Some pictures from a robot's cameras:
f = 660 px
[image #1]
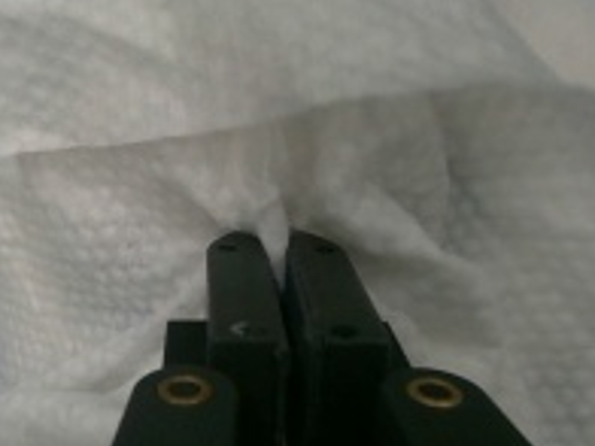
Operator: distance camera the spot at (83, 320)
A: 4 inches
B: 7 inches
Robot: A
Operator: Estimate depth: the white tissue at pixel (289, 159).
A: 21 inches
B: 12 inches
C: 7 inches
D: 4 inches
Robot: D
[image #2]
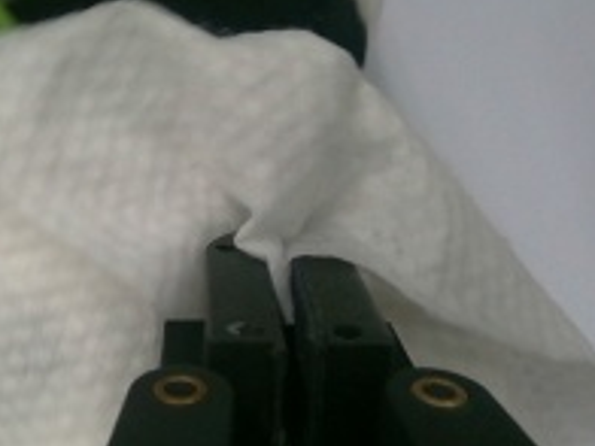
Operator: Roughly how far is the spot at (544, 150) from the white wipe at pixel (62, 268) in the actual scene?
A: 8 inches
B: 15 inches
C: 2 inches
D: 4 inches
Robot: A
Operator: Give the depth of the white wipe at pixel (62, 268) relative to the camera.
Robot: 4 inches
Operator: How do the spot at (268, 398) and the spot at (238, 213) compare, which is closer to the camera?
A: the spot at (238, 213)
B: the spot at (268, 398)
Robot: B
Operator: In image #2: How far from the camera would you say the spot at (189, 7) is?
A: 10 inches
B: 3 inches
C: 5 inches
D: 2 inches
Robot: C
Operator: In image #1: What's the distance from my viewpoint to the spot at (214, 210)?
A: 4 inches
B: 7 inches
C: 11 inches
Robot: A
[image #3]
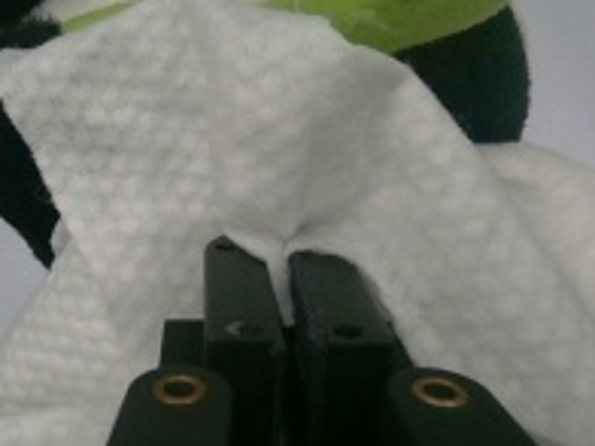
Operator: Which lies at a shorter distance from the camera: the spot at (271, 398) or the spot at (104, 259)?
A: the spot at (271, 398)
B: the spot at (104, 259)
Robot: A
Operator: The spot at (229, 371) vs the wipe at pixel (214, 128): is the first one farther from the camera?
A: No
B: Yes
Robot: A
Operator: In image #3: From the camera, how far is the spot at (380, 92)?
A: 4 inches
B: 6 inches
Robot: A
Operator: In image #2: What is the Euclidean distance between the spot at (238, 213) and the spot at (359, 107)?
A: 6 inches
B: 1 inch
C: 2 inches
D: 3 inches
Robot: B
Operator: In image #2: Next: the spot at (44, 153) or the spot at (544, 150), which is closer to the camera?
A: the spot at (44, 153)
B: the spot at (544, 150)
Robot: A
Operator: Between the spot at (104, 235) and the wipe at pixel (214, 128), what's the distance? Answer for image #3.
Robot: 1 inch
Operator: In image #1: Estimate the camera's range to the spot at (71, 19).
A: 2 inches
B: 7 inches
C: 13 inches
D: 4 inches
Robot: D
